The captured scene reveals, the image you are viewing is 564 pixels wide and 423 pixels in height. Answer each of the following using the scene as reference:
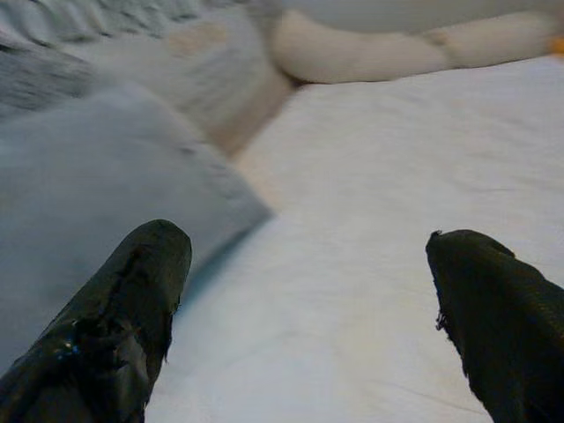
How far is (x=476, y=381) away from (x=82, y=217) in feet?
0.96

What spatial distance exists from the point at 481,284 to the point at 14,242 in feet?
0.95

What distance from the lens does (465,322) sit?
0.272 ft

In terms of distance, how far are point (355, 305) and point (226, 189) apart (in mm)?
192

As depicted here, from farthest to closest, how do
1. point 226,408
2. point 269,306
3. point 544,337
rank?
point 269,306
point 226,408
point 544,337

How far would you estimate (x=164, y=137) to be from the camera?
0.38 m

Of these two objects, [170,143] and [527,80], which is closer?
[170,143]

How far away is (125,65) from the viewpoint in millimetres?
512

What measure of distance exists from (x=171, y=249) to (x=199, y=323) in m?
0.29

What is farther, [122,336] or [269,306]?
[269,306]

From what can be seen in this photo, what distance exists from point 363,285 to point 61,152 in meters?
0.30

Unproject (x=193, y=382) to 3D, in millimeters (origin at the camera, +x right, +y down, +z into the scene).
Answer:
(-74, 145, 302)

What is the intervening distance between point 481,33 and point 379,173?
2.287 feet

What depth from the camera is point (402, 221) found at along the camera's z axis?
1.484 feet

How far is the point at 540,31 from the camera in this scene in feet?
3.10

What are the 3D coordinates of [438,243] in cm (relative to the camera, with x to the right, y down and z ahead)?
(4.1, 0.9, 9.5)

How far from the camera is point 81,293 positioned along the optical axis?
0.07 m

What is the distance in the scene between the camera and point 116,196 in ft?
1.03

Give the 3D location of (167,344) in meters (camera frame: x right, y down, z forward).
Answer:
(-0.026, 0.030, 0.081)

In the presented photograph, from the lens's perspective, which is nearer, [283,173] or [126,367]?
[126,367]

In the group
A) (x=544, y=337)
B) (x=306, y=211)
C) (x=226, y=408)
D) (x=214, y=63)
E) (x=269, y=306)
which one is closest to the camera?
(x=544, y=337)

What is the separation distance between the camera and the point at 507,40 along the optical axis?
94.9cm

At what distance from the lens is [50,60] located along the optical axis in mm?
420
